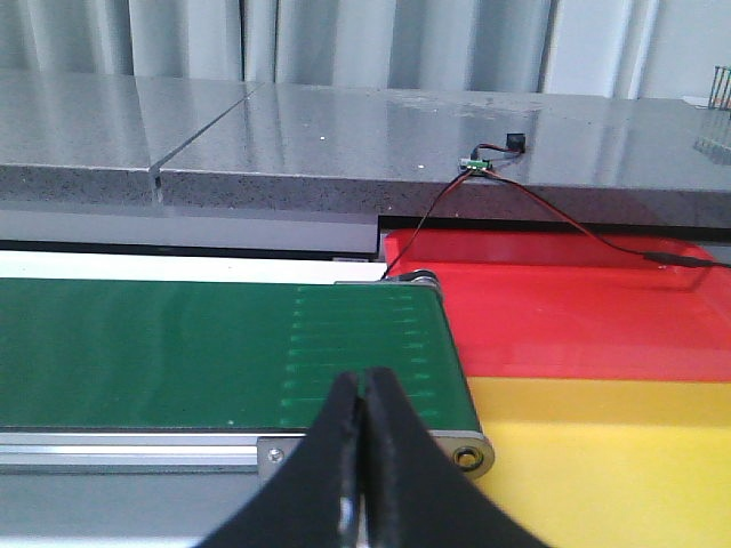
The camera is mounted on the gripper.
Along the viewing direction, how far away is the yellow tray at pixel 617,458? Answer in centimeters. Digits only.
35.2

Give me the range from the camera to pixel 486,356. Answer in centimeters. Digits only.
44.2

Find a red tray. Give the pixel, then the depth in centimeters.
548,297, 53.6 centimetres

